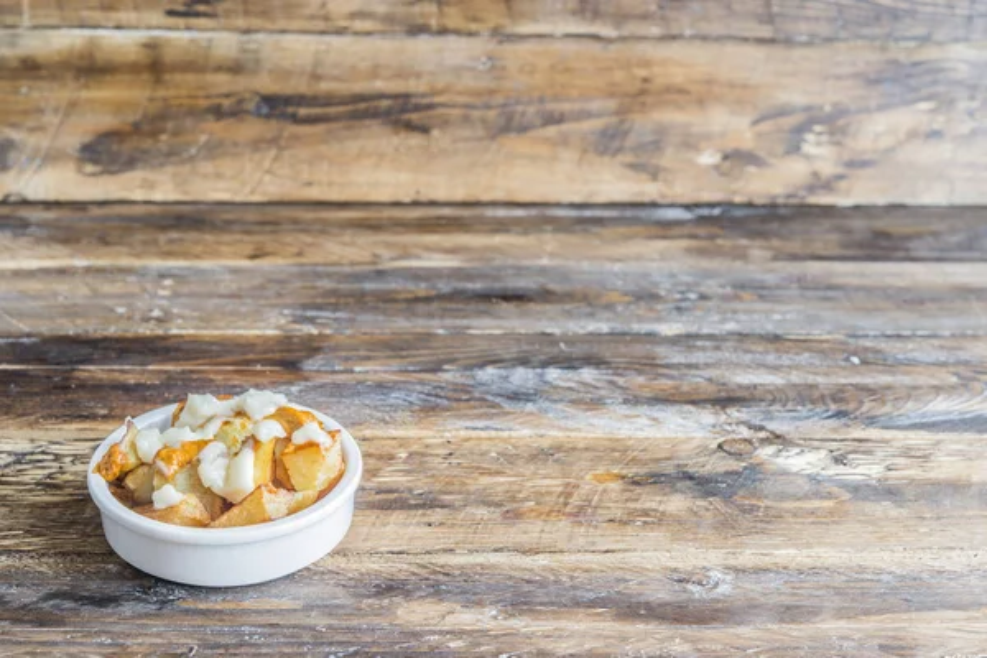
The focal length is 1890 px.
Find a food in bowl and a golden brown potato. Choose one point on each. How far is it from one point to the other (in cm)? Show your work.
Food in bowl: pixel (224, 463), depth ≈ 100.4 cm
Golden brown potato: pixel (265, 507), depth ≈ 99.7 cm
Gap in the image plane ≈ 3.2 cm
Depth gap = 100.4 - 99.7 = 0.7 cm
Distance = sqrt(gap in the image plane^2 + depth gap^2) = sqrt(3.2^2 + 0.7^2) = 3.3 cm
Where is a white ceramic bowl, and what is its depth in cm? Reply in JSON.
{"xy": [226, 543], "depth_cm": 99.1}
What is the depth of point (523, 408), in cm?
125.4
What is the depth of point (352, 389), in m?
1.278
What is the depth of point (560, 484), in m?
1.150
